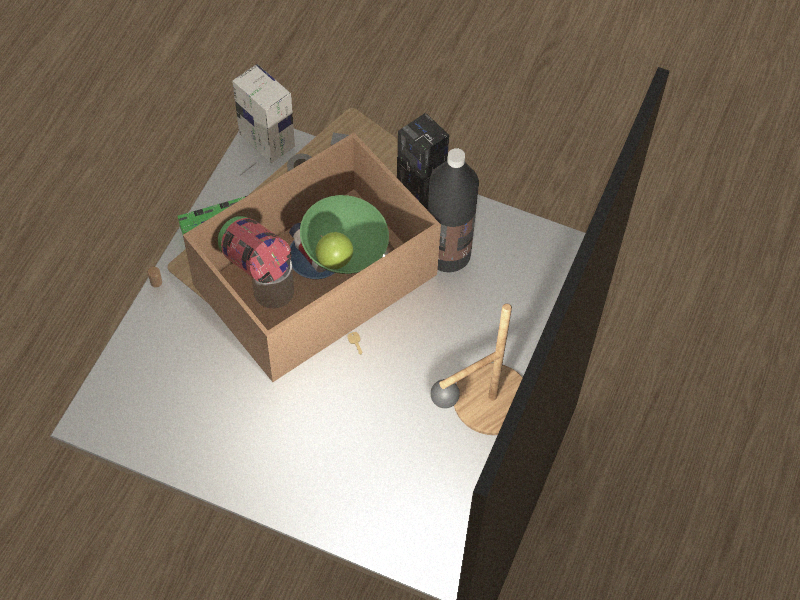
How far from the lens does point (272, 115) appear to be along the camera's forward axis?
2682 millimetres

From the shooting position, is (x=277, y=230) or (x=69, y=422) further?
(x=277, y=230)

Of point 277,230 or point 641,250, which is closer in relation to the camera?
point 277,230

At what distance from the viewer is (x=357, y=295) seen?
2.51 meters

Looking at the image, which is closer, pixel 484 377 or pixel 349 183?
pixel 484 377

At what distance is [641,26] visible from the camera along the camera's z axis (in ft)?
12.94

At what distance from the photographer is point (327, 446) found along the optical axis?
2485mm

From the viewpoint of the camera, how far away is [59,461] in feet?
10.62

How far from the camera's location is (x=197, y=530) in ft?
10.35

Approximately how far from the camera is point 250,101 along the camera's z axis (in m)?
2.68

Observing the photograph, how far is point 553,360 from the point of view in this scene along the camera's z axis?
215.1cm

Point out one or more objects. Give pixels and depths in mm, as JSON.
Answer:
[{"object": "box", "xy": [264, 113], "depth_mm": 2668}, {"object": "bowl", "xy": [350, 224], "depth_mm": 2625}]

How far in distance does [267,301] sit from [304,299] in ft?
0.24

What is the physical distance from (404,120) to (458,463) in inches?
59.11

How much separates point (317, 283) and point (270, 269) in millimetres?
186

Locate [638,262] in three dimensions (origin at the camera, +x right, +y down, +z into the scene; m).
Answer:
(0.600, -0.094, 3.542)

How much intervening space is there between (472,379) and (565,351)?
0.868 feet

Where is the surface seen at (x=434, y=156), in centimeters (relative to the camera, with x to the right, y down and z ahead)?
(6.4, -26.6, 260.5)
